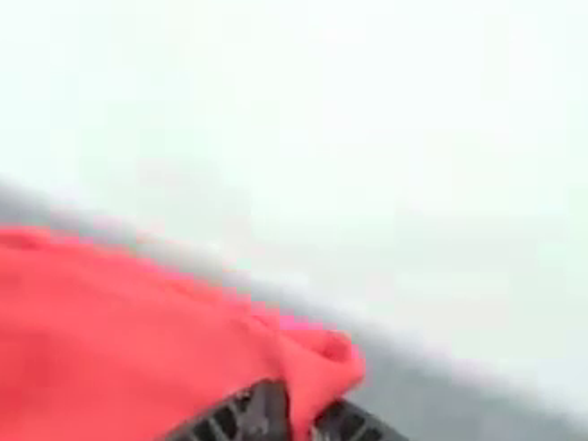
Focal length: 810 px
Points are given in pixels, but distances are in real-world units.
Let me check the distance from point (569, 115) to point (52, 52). 30.6 cm
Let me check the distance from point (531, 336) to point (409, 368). 7.8 cm
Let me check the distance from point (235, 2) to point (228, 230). 15.3 cm
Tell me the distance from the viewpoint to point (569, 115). I'd say 40.8 cm.
